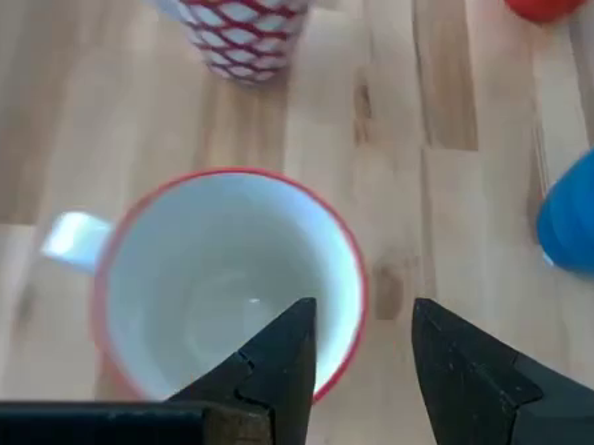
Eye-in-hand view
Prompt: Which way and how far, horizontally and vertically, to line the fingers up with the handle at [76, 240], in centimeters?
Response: 9 centimetres left, 1 centimetre up

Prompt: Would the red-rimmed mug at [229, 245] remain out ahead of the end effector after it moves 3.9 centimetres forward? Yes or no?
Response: Yes

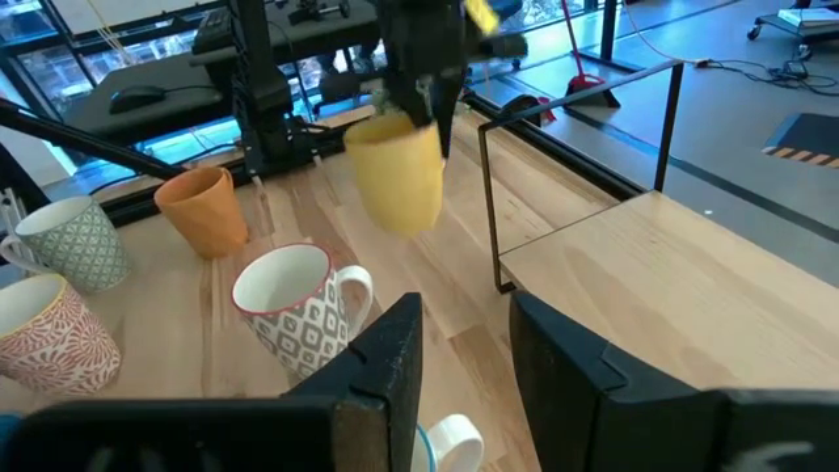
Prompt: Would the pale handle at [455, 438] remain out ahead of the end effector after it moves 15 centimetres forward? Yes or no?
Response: No

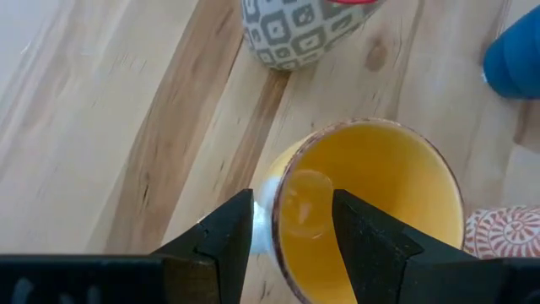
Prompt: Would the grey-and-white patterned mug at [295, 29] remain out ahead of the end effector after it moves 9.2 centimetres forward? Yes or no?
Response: No

